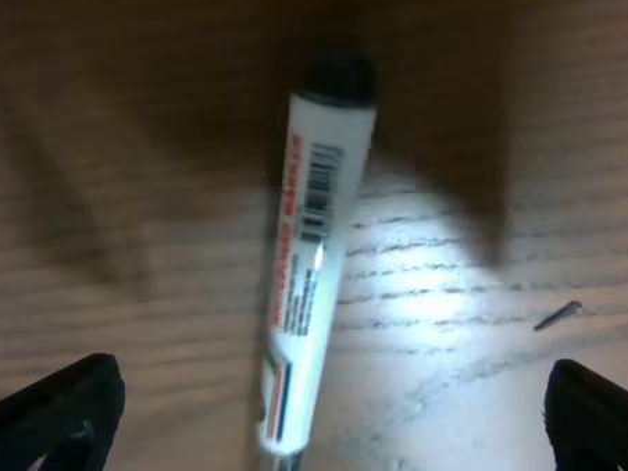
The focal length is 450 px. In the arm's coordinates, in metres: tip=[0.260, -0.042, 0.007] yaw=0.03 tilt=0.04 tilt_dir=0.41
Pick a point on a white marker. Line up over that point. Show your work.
White marker: pixel (316, 249)
Where the gripper would land: (325, 353)
Error right in the picture ≈ -0.002 m
Error up in the picture ≈ 0.029 m
Picture right, in the arm's axes = (cos(yaw), sin(yaw)) = (cos(0.03), sin(0.03)) = (1.000, 0.030)
Picture up, in the arm's axes = (-sin(yaw), cos(yaw)) = (-0.030, 1.000)
Move = error right · picture right + error up · picture up = -0.002 · (1.000, 0.030) + 0.029 · (-0.030, 1.000) = (-0.003, 0.029) m
New position = tip + move = (0.260, -0.042) + (-0.003, 0.029) = (0.257, -0.013) m
Distance to move = √((-0.003)² + 0.029²) = 0.029 m
Lined up already (within 0.02 m)? 0.029 ≥ 0.02, so no
